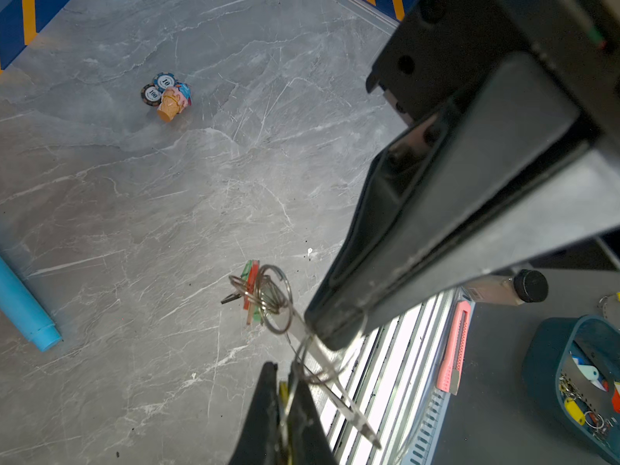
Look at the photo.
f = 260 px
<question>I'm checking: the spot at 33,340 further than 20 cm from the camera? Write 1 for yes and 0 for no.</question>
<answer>1</answer>
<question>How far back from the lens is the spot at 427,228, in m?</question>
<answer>0.069 m</answer>
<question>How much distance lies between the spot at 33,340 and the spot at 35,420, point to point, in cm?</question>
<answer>10.3 cm</answer>
